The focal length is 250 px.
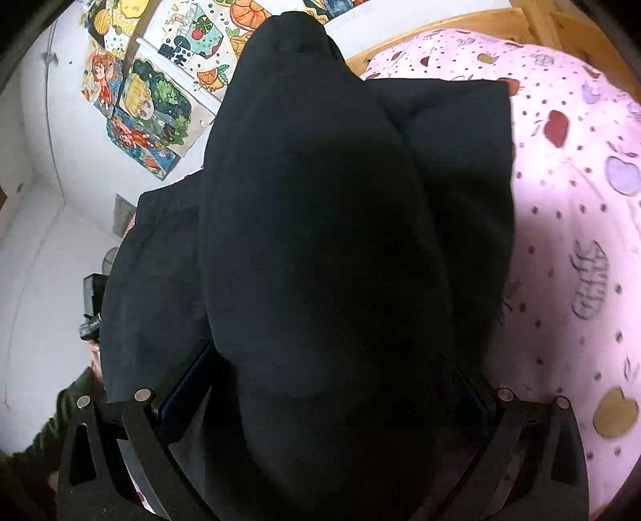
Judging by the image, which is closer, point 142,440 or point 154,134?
point 142,440

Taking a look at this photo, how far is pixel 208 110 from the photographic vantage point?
51.2 cm

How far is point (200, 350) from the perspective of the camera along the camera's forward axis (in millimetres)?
90

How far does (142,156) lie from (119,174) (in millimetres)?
299

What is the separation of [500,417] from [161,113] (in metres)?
0.89

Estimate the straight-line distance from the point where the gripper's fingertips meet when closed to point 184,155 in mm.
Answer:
838

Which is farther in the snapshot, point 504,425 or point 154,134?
point 154,134

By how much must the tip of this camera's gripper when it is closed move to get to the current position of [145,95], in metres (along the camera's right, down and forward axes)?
(-0.532, -0.564, 0.323)

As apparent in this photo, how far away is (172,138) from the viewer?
24.04 inches

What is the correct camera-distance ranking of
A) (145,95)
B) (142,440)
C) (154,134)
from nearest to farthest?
(142,440) → (145,95) → (154,134)

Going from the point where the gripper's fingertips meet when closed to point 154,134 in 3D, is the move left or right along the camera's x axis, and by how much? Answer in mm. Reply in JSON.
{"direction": "left", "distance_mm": 566}

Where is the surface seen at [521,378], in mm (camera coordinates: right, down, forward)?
(83, 44, 70)

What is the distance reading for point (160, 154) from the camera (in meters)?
0.69

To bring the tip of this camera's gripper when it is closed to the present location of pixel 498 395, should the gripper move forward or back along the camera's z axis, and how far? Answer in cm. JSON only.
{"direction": "back", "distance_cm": 7.2}

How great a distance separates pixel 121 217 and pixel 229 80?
1.40 meters

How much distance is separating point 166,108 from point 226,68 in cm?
25.8

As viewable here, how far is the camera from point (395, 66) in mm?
165

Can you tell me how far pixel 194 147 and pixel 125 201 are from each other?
0.83 metres

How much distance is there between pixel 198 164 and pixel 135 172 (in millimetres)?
427

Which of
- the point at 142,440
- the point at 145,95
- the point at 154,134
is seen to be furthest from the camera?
the point at 154,134

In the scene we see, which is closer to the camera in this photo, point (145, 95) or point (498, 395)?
point (498, 395)

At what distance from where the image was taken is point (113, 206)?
1.12m

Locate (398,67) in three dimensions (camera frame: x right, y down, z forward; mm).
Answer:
(70, -187, 162)

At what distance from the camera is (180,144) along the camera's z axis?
2.081 ft

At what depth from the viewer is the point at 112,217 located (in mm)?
1275

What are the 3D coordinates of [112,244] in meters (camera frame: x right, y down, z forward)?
(-2.066, -0.263, 1.783)

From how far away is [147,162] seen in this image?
736 mm
